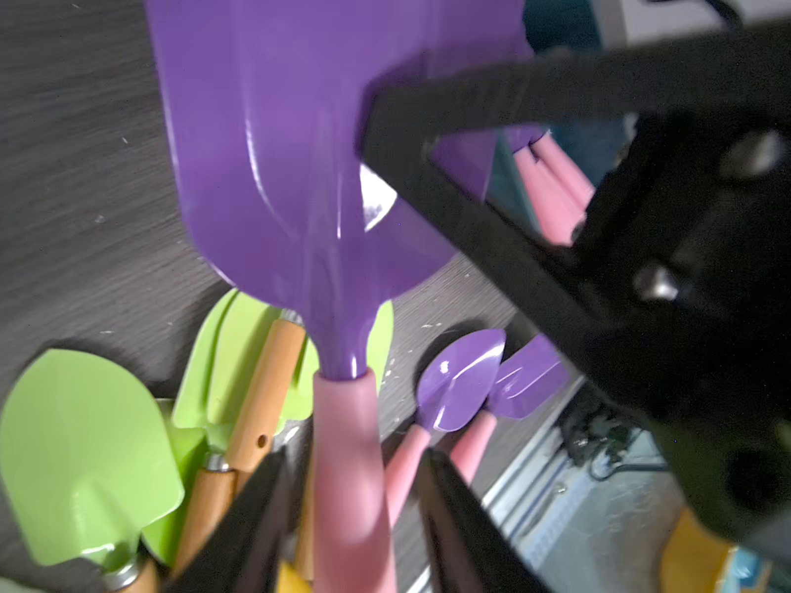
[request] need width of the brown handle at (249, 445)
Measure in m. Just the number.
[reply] 0.02
